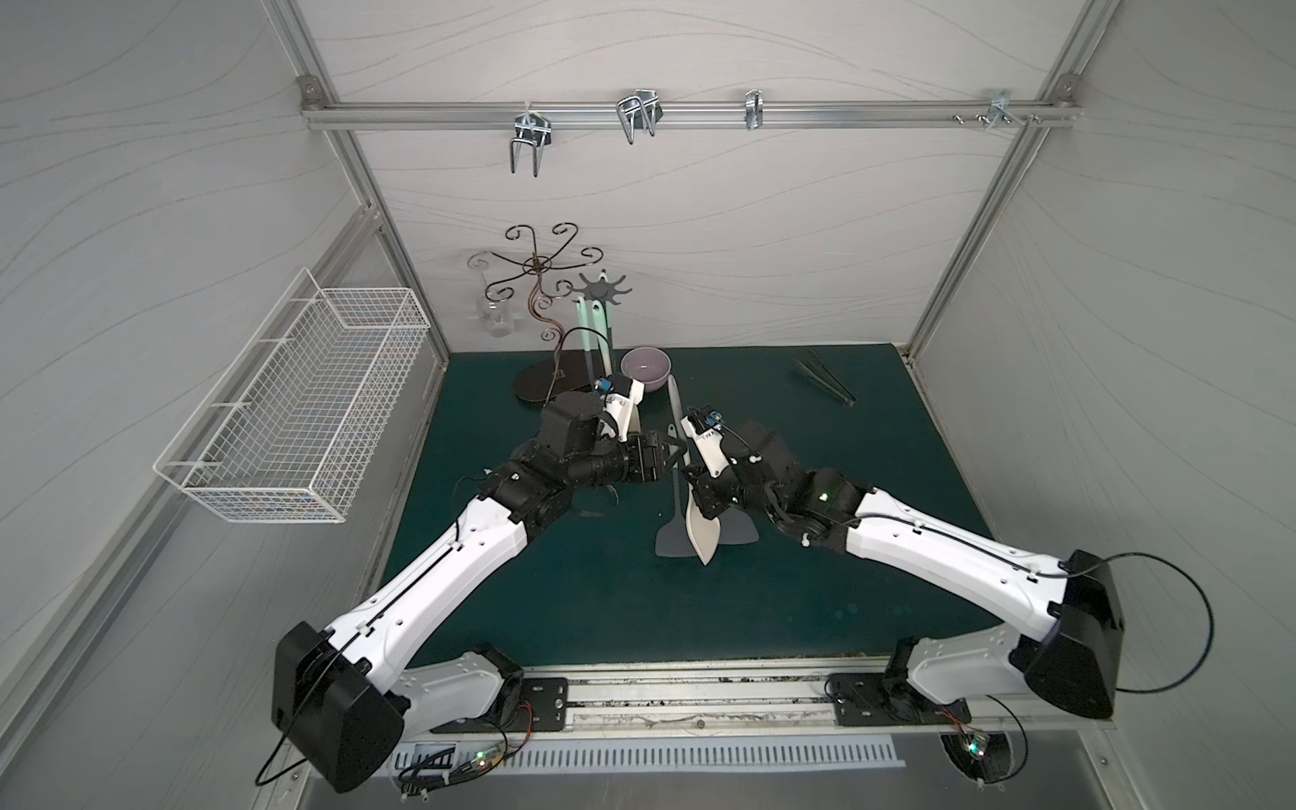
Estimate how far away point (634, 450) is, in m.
0.642
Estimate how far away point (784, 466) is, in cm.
56.2
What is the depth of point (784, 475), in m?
0.565
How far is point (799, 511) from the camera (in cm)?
54.4
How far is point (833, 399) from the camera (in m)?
1.162
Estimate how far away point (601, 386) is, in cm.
66.5
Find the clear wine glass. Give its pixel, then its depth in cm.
(492, 313), 100.7 cm
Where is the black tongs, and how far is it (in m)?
(838, 390), 1.159 m
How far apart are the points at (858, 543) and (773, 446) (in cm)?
13.2
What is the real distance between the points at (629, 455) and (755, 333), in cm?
64.2
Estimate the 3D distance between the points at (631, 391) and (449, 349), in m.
0.762
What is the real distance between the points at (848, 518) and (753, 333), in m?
0.724
